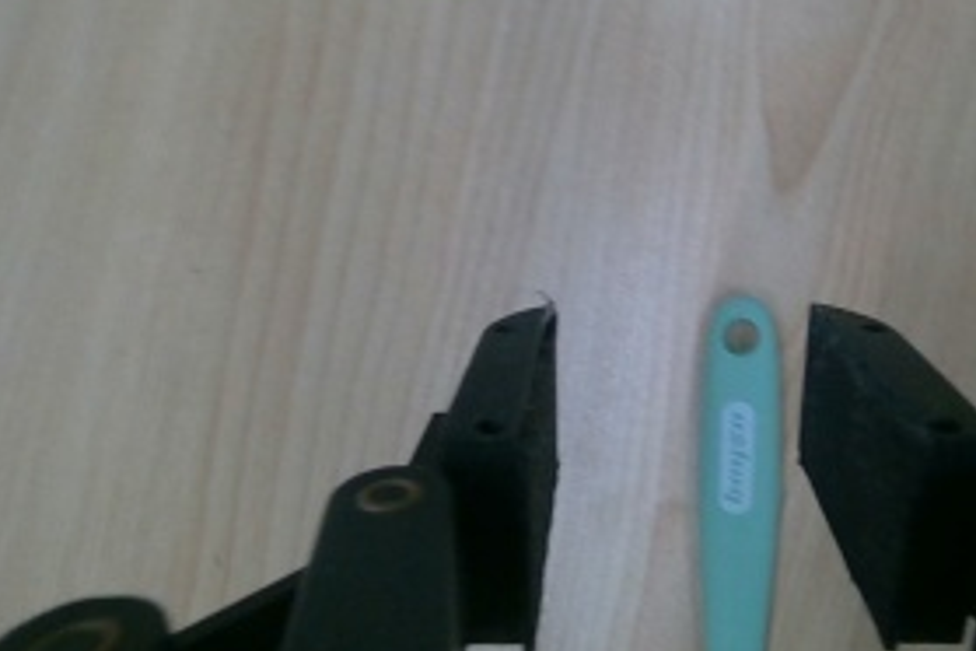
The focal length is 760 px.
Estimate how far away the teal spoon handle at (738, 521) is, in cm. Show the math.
Actual span ≈ 1.7 cm
Edge pixels: (701, 521), (778, 521)
Span in pixels = 778 - 701 = 77 px
Depth = focal length × actual span / span in pixels = 760 × 1.7 / 77 = 16.8 cm
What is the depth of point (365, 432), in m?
0.196
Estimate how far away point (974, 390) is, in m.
0.160
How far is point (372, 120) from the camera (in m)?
0.190
